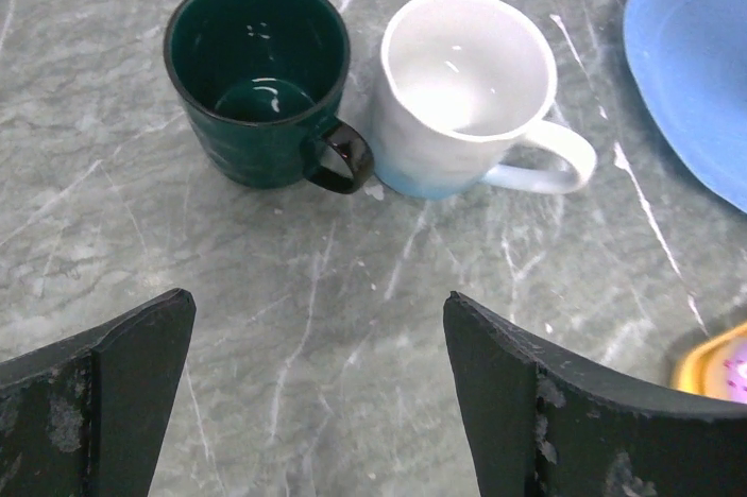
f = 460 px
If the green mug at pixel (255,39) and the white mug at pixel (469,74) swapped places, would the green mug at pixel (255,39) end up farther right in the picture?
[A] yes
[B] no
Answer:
A
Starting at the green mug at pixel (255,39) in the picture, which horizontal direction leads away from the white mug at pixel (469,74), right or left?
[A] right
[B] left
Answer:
B
